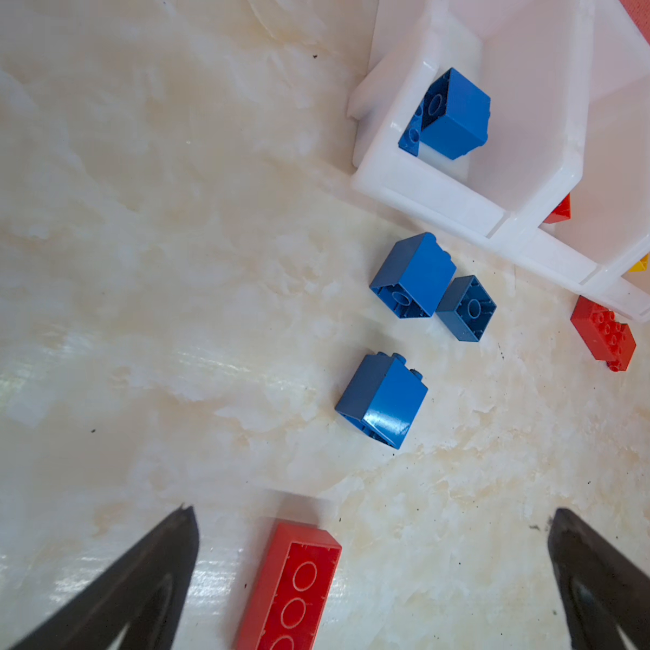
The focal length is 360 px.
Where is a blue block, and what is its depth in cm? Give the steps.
Location: (381, 400)
Edge pixels: (364, 432), (405, 362)
Apparent span = √((405 - 364)² + (432 - 362)²) = 81 px
True span ≈ 4.2 cm
Depth = focal length · true span / apparent span = 360 · 4.2 / 81 = 18.7 cm
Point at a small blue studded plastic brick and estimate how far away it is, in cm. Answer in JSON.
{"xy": [457, 104], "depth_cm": 23.1}
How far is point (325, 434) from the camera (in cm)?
21.3
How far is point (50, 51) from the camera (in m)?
0.149
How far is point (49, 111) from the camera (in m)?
0.149
